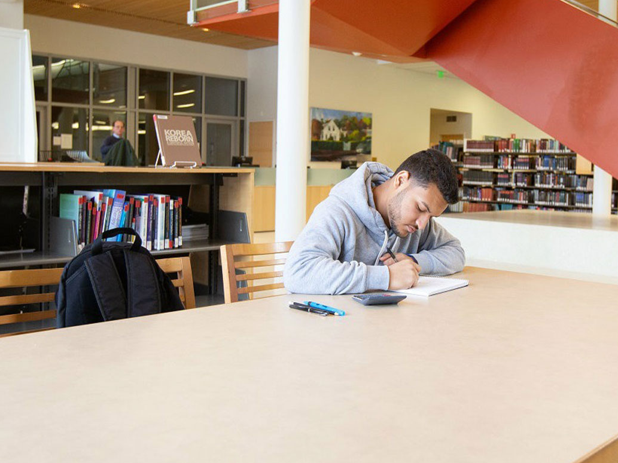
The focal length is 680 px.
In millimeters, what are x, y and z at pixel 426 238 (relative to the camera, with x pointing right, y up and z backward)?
(433, -26, -2491)

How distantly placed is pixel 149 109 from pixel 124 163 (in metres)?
4.07

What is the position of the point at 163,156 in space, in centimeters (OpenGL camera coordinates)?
(-84, 43, -404)

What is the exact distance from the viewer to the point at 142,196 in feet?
12.2

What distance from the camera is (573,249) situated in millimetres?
4677

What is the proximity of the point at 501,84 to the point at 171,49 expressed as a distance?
331 inches

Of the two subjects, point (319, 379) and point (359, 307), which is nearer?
point (319, 379)

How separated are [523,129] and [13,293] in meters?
15.9

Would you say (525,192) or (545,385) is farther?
(525,192)

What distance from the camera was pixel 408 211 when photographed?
7.12ft

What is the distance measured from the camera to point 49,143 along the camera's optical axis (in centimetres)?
1125

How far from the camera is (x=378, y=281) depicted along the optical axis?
1968mm

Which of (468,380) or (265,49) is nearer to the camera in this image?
(468,380)

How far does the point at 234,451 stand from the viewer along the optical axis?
2.80ft

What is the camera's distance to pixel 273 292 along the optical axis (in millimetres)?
4525

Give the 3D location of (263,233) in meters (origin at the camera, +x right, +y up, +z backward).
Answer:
(-0.58, -0.03, -8.84)

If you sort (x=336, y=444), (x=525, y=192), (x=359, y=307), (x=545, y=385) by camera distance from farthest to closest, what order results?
(x=525, y=192), (x=359, y=307), (x=545, y=385), (x=336, y=444)

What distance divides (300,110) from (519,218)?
2161 millimetres

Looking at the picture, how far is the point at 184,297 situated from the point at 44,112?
32.9 ft

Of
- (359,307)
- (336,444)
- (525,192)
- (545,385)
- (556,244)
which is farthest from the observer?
(525,192)

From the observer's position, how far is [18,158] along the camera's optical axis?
148 inches

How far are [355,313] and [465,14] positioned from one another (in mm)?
4416

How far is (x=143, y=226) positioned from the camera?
3722 millimetres
